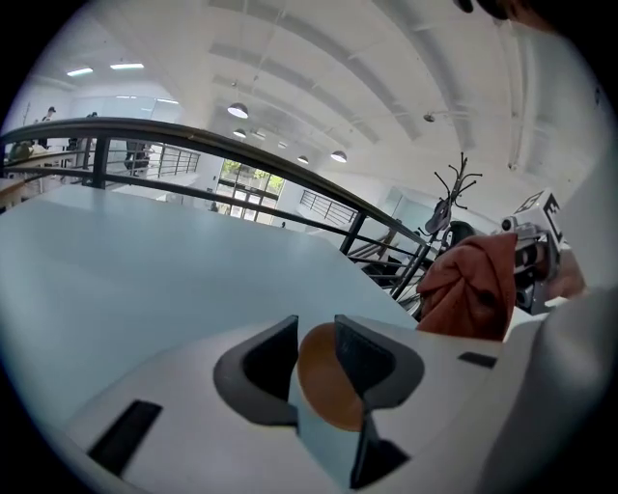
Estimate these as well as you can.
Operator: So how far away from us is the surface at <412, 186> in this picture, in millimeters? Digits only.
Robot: 3422
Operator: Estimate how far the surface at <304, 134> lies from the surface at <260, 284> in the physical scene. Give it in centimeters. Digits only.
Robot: 696.2
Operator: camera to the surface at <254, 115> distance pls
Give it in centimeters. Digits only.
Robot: 439.5
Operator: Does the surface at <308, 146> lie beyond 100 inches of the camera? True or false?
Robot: True
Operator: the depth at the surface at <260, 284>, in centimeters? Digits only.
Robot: 26.1
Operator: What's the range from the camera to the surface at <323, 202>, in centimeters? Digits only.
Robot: 645.8
